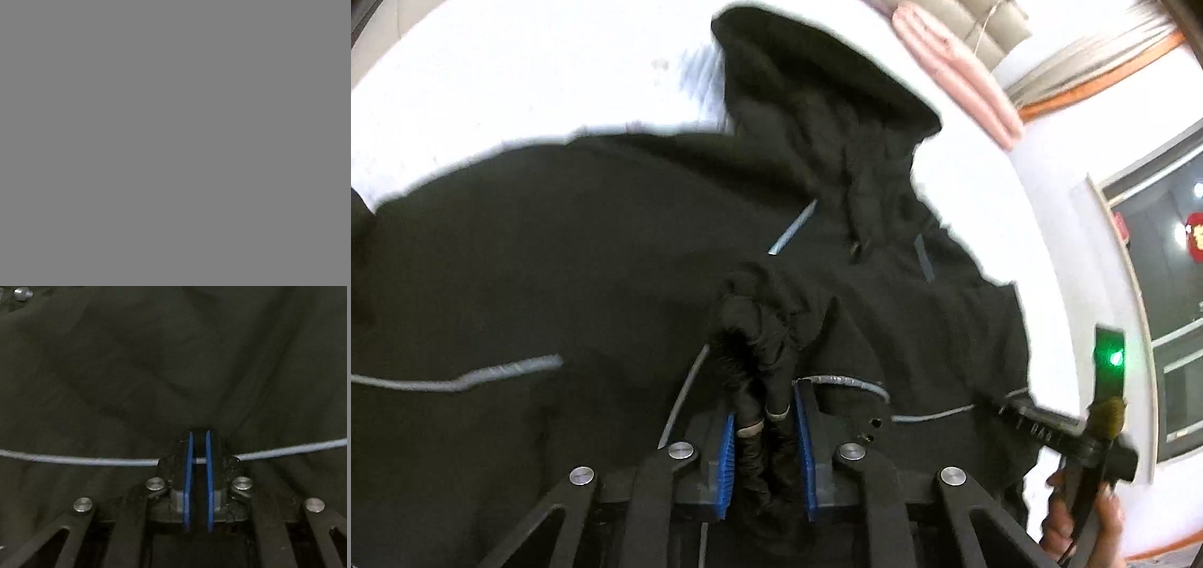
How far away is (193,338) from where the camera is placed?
0.12 meters

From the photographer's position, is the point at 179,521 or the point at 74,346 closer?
the point at 179,521

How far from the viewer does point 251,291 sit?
0.378ft

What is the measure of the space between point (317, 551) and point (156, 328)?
13.2 cm

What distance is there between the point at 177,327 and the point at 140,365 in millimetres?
32

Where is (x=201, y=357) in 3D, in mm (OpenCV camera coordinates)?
(15, -39, 125)

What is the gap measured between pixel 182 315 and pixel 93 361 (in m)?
0.06

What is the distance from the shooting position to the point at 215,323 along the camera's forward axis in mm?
122

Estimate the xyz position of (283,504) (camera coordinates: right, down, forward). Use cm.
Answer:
(3.8, 2.9, 7.4)

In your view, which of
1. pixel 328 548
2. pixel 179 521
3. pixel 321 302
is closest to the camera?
pixel 328 548

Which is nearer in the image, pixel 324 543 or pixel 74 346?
pixel 324 543

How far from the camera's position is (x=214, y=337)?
12.4 cm

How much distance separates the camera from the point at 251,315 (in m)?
0.12

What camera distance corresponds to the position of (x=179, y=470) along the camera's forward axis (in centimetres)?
9.8

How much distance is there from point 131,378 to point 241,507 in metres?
0.10

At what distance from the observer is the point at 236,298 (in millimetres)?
117

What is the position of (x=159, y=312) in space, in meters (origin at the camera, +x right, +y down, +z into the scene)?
(-0.010, -0.066, 0.125)

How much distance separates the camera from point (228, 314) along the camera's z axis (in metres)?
0.12

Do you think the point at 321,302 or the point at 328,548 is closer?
the point at 328,548

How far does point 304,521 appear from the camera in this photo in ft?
0.21

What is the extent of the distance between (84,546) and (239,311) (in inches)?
5.31

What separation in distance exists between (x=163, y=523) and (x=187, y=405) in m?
0.07

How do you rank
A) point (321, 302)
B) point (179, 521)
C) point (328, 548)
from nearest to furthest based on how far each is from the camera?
point (328, 548), point (179, 521), point (321, 302)
